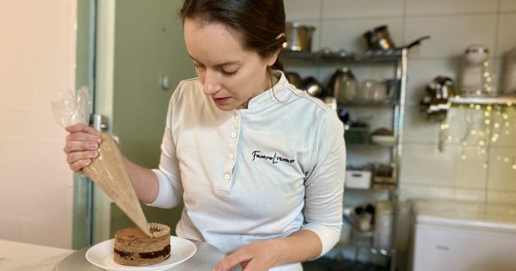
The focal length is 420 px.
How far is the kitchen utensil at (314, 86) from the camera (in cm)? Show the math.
Edges: (304, 78), (322, 96)
Actual size ≈ 14.2 cm
Size in pixels = √((322 - 304)² + (96 - 78)²) = 25 px
Distance from the camera = focal length × actual size / size in pixels = 420 × 14.2 / 25 = 238.6 cm
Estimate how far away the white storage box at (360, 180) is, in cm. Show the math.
Edges: (345, 179), (371, 179)
Actual size ≈ 14.4 cm
Size in pixels = 371 - 345 = 26 px
Distance from the camera = focal length × actual size / size in pixels = 420 × 14.4 / 26 = 232.6 cm
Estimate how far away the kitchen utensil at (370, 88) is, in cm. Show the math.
Edges: (369, 79), (369, 100)
Actual size ≈ 11.6 cm
Size in pixels = 100 - 79 = 21 px
Distance from the camera = focal length × actual size / size in pixels = 420 × 11.6 / 21 = 232.0 cm
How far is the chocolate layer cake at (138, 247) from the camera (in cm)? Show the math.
Edges: (113, 244), (170, 244)
Actual size ≈ 9.2 cm
Size in pixels = 170 - 113 = 57 px
Distance from the camera = focal length × actual size / size in pixels = 420 × 9.2 / 57 = 67.8 cm
